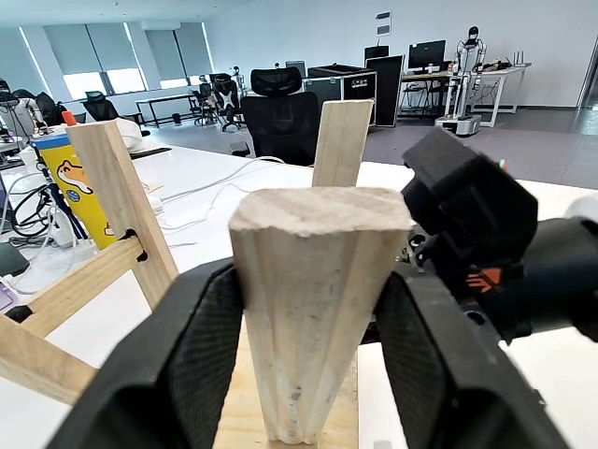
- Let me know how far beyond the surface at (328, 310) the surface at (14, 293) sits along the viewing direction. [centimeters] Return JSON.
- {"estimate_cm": 35.0}
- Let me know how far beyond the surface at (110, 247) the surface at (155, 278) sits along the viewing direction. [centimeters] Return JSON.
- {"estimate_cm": 3.8}
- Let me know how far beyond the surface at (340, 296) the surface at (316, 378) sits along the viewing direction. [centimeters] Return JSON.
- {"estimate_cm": 3.2}
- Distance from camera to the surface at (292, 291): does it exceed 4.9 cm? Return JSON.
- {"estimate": true}
